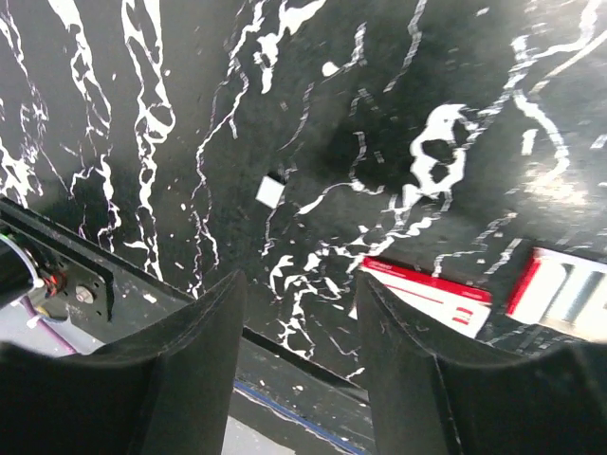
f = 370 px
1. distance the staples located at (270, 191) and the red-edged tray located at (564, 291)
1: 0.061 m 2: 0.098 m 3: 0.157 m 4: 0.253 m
3
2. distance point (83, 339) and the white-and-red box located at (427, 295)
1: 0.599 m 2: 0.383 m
2
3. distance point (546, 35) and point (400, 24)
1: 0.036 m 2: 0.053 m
2
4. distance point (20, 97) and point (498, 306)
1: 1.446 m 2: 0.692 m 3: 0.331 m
3
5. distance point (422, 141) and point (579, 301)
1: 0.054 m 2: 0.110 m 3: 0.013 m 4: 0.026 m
2
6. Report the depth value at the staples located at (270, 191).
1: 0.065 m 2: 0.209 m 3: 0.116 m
2
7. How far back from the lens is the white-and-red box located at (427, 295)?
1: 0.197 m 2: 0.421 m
1
